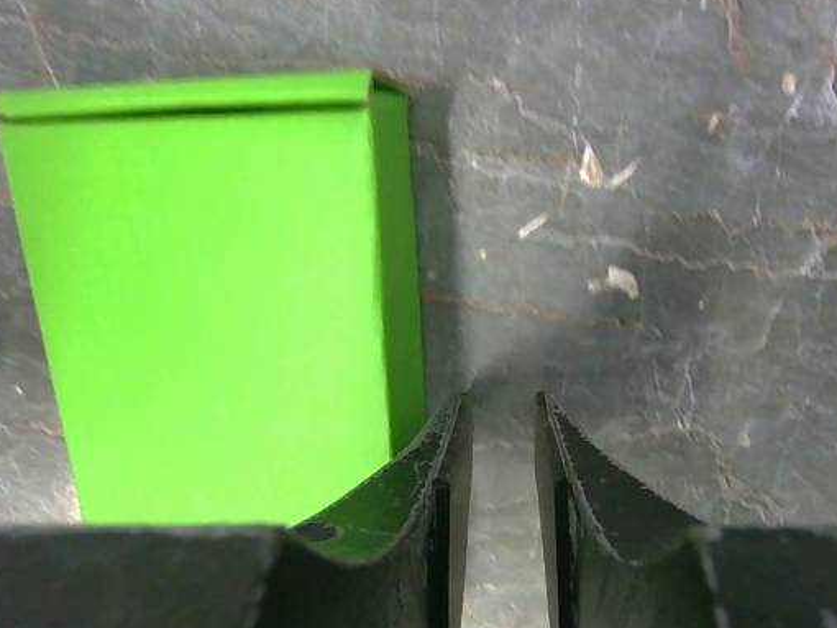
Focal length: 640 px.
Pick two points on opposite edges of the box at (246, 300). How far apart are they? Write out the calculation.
Real size: about 8.3 cm
Edges: (38, 314), (417, 290)
Apparent size = sqrt((417 - 38)^2 + (314 - 290)^2) = 380 px
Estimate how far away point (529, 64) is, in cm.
13.3
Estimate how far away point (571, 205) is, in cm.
13.9
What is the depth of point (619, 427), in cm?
15.1
